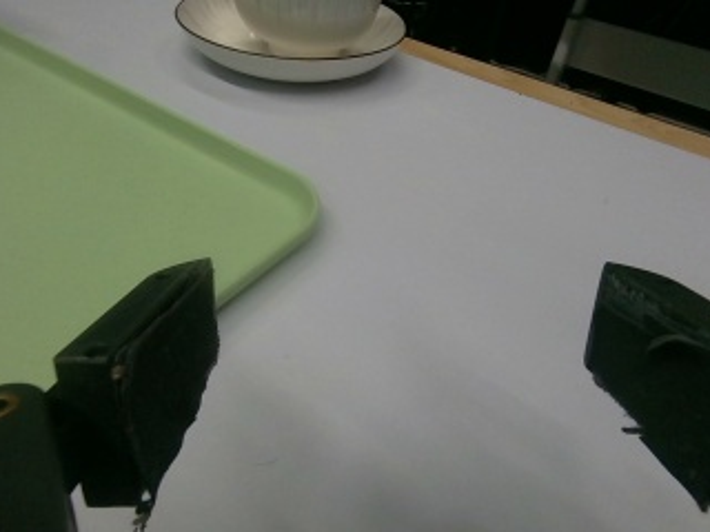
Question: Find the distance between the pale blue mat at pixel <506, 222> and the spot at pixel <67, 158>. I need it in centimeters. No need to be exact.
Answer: approx. 24 cm

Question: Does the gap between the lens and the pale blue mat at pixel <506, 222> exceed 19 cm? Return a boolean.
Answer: true

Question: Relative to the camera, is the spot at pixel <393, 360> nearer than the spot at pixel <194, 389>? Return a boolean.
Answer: false

